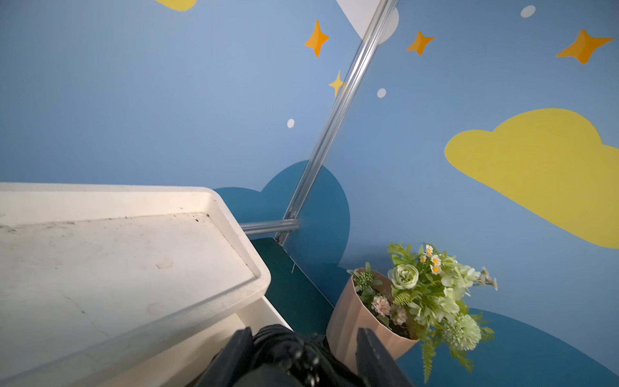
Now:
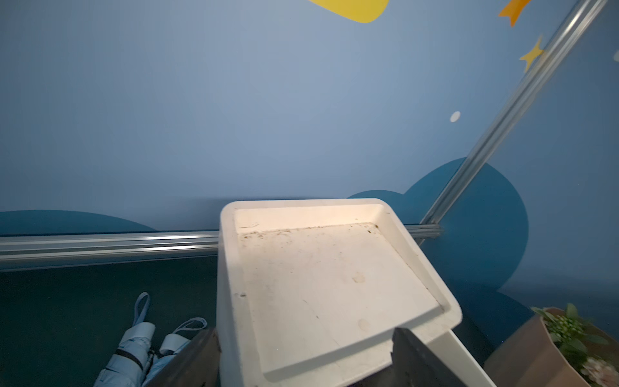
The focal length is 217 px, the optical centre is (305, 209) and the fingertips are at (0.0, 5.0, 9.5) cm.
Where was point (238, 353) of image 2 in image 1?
out of view
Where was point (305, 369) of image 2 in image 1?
[35, 371]
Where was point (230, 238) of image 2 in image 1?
out of view
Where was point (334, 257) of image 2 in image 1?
[137, 247]
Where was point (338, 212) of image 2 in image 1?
[151, 200]
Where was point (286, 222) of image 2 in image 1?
[64, 212]
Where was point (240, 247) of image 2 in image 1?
out of view
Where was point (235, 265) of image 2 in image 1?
out of view
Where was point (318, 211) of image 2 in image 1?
[117, 198]
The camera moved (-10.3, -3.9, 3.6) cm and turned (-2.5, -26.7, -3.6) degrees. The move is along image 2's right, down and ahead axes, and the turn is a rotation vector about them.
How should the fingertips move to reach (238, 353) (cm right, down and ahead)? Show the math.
Same point in image 1: out of view, so can't triangulate
Estimated depth ≈ 16.9 cm
Right of the camera ≈ -5.2 cm
Down from the camera ≈ 10.4 cm
From the fingertips = (right, down, depth) − fingertips = (-5.2, 10.4, 16.9) − (0.0, 5.0, 9.5) = (-5.2, 5.4, 7.4) cm
Is that point where the fingertips would close? no
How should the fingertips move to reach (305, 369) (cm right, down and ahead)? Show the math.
Same point in image 1: (35, 371)
Lens distortion: small
With the camera's turn undone = (35, 371) rotated by (2.5, 26.7, 3.6) degrees = (204, 301)
Parallax in x = 204 − 305 = -101 px
Pixels from centre = 204 − 305 = -101 px
Depth = (focal length × move right − pixels from centre × move ahead) / parallax = (217 × (-10.3) − (-101) × 3.6) / (-101) = (-2235.1 − (-363.6)) / (-101) = -1871.5 / (-101) = 18.5 cm
Right of the camera ≈ 0.0 cm
Down from the camera ≈ 12.6 cm
From the fingertips = (right, down, depth) − fingertips = (0.0, 12.6, 18.5) − (0.0, 5.0, 9.5) = (0.0, 7.6, 9.0) cm
Is that point where the fingertips would close? no
